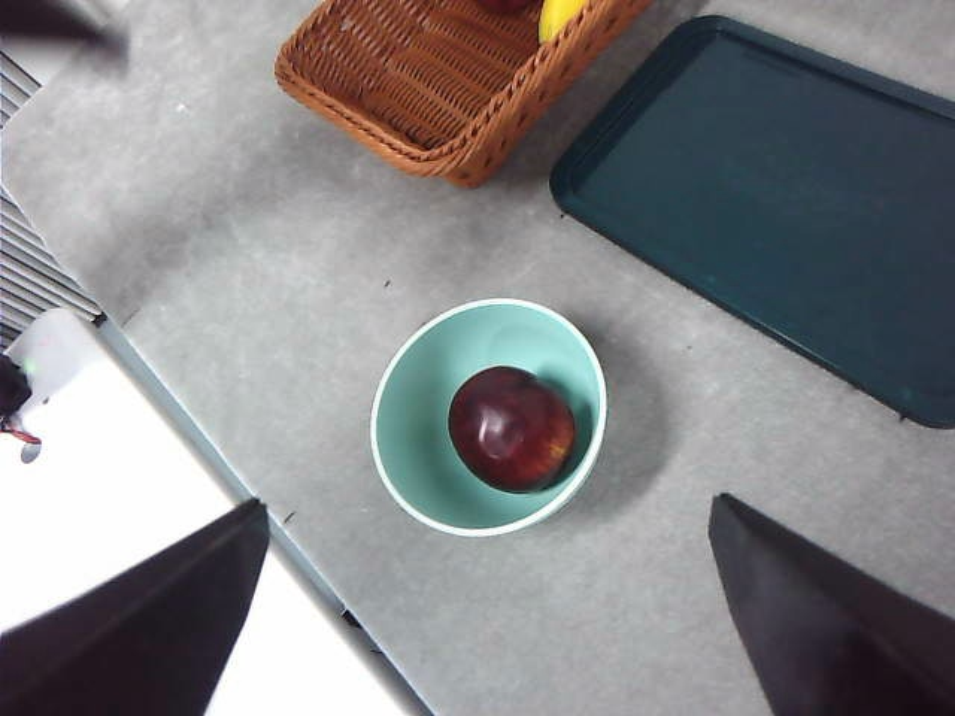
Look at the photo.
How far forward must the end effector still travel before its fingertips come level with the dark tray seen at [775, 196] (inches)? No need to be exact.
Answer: About 11 in, forward only.
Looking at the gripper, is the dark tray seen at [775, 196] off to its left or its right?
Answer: Right, no doubt.
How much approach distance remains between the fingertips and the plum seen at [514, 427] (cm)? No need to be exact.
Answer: About 18 cm, forward only.
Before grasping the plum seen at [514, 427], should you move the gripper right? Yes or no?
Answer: Yes.
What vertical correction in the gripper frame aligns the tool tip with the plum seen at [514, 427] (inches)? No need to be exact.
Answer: Move 3 in down.
